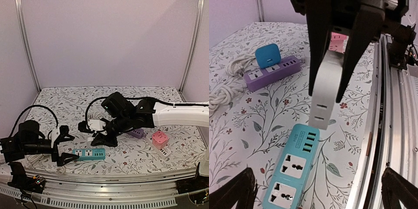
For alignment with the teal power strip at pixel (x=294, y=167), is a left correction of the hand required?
yes
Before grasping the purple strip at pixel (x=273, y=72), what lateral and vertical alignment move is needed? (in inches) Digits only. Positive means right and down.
[-4.5, -0.2]
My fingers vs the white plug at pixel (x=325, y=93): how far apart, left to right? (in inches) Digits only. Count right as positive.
0.2
